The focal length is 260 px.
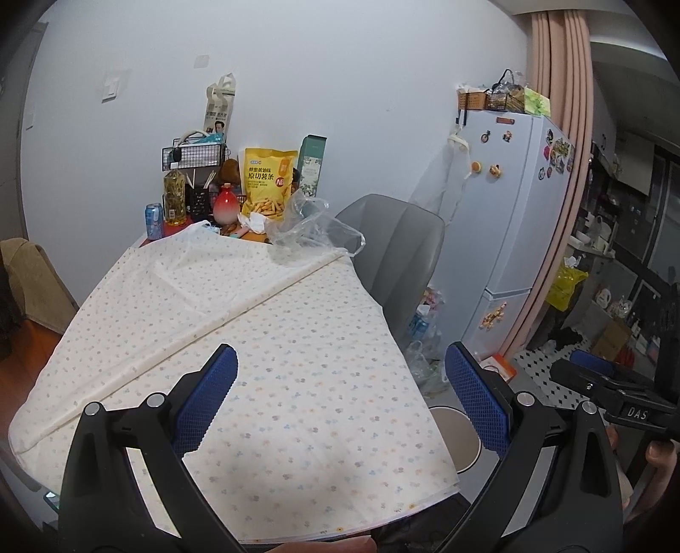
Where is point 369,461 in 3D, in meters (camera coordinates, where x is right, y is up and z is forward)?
(0.037, -0.235, 0.261)

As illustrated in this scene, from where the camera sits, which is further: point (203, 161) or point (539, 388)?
point (539, 388)

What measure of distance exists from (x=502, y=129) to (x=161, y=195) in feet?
5.216

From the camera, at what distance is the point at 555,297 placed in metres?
1.194

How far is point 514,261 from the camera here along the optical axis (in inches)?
39.41

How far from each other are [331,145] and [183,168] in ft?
2.131

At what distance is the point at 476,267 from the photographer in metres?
1.149

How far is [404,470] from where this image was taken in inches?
9.91

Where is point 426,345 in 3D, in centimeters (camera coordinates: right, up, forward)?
(46.1, -38.6, 130.0)

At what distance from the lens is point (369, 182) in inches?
48.10

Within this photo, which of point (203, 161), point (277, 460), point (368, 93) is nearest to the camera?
point (277, 460)

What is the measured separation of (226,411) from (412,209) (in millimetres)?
888

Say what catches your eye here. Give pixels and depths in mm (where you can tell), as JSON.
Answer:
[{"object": "table", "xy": [272, 340], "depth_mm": 430}, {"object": "wire rack", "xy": [194, 155]}, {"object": "oil bottle", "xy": [175, 198], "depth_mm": 779}, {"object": "crumpled clear plastic bag", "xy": [313, 236]}, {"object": "yellow snack bag", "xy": [268, 183], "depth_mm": 883}, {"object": "red vase", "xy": [226, 205], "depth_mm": 839}]

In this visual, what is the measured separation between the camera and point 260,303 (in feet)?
1.692

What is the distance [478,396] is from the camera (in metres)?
0.078

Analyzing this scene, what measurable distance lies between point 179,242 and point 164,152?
0.497 meters

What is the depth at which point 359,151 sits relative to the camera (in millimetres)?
1135

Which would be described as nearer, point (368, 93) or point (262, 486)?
point (262, 486)
